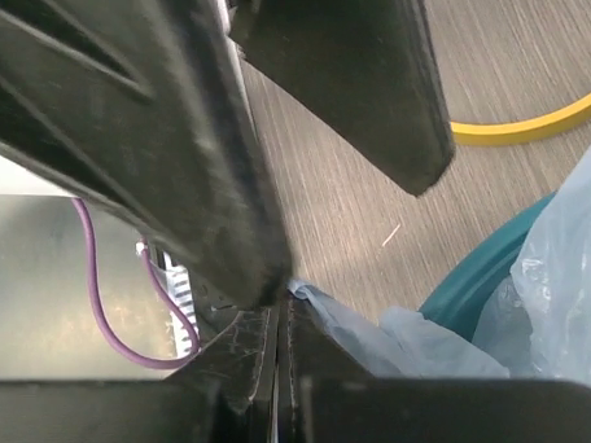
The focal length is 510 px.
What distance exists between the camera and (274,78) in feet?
0.480

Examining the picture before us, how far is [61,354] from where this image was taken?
0.542 meters

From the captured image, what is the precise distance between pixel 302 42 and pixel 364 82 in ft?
0.070

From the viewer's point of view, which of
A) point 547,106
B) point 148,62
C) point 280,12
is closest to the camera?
point 148,62

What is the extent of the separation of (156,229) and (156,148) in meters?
0.014

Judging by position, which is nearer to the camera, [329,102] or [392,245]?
[329,102]

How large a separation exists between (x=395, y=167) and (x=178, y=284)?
41.4 cm

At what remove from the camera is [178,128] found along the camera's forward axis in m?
0.071

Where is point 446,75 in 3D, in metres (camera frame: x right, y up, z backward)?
(0.137, 0.132, -0.467)

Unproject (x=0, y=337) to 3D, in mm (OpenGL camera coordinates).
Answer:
(-347, -136, -582)

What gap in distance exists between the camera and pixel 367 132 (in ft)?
0.436

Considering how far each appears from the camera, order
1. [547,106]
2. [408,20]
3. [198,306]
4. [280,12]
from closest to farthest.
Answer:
[408,20]
[280,12]
[547,106]
[198,306]

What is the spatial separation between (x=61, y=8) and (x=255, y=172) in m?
0.038

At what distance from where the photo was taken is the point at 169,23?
2.57 inches

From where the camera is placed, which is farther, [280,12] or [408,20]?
[280,12]

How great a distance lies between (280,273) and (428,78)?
0.068 meters

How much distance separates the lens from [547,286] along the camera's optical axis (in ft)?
0.478

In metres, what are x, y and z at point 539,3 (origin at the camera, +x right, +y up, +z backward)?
(0.215, 0.192, -0.453)

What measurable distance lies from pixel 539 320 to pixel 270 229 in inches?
4.17

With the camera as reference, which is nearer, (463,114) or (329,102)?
(329,102)

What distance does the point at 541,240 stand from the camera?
0.149 metres

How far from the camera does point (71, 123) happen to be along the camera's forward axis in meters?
0.085

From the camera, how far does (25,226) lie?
615 millimetres
